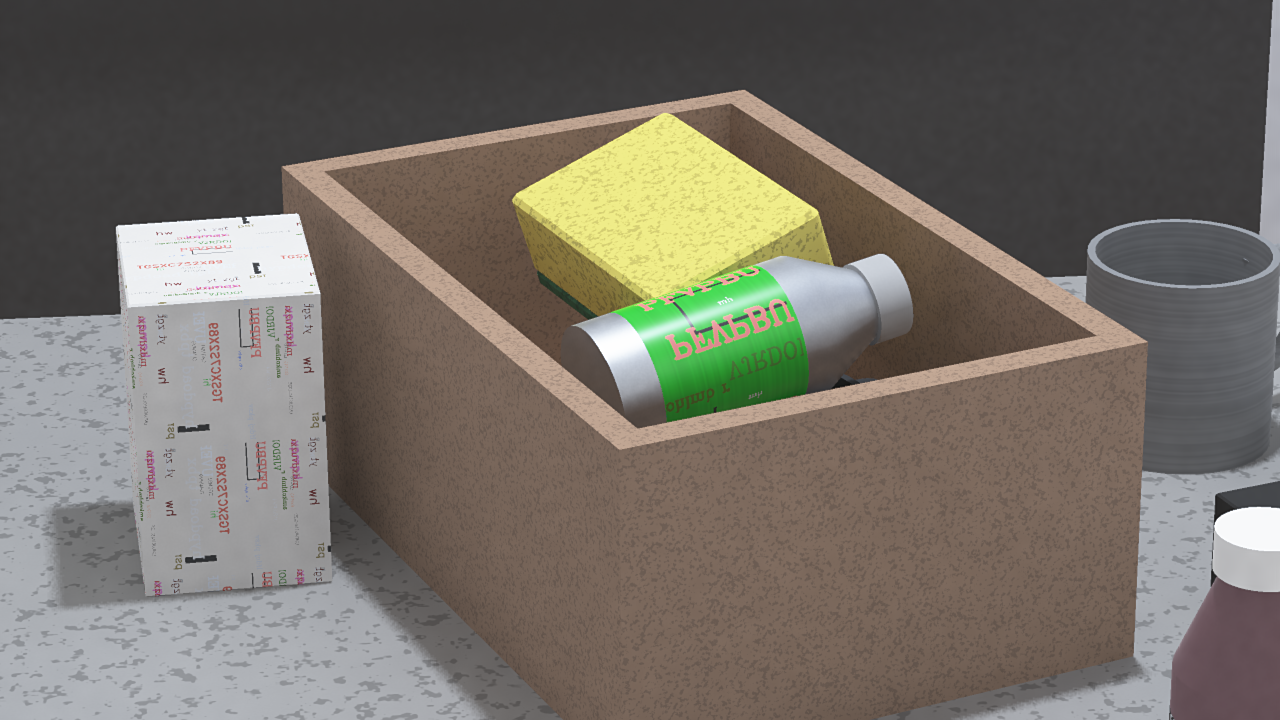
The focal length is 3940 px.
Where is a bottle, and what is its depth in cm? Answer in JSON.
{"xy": [738, 338], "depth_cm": 135.0}
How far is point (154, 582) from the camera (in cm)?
143.7
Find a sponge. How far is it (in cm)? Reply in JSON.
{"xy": [658, 219], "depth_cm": 143.6}
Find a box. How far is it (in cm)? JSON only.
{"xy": [225, 404], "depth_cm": 141.6}
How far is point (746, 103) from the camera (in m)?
1.578
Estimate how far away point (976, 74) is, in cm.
204.6
